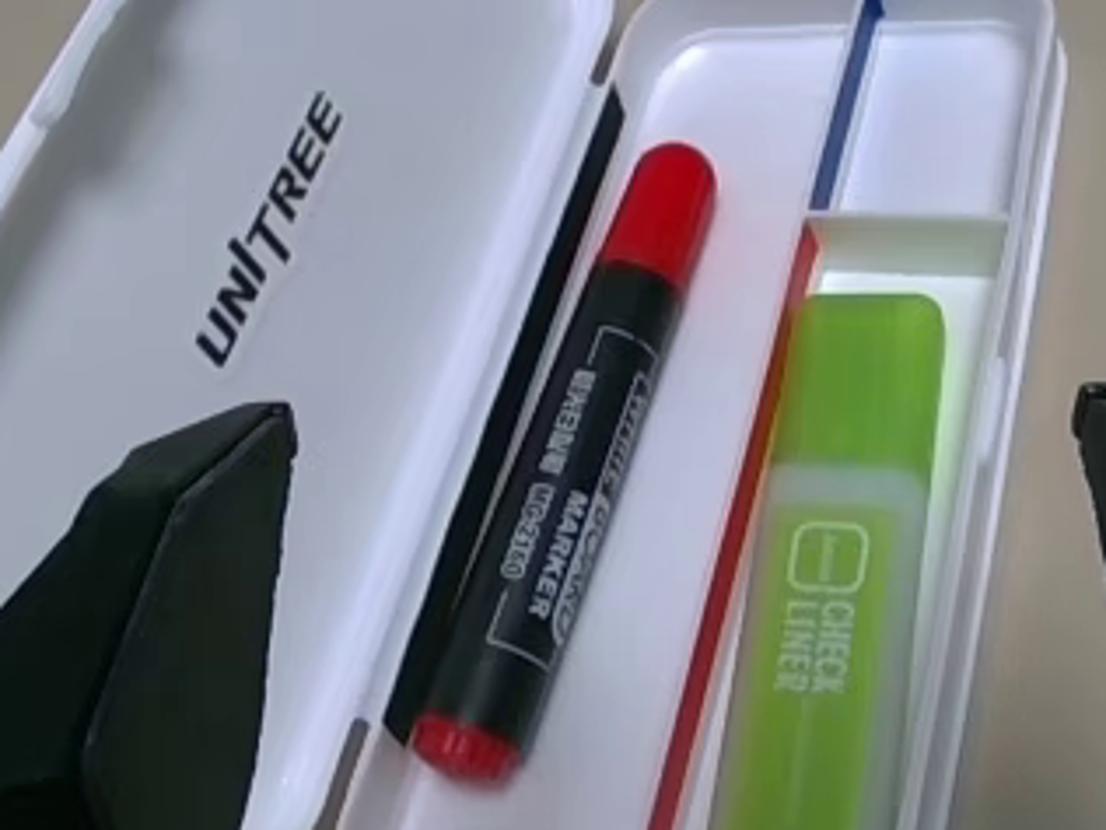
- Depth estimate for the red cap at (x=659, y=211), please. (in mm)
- 258 mm or so.
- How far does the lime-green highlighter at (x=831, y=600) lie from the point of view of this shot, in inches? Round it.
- Roughly 8 in.
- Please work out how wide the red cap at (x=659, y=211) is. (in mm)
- Somewhere near 16 mm.
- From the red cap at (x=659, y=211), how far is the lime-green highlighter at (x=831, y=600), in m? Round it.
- My estimate is 0.09 m.
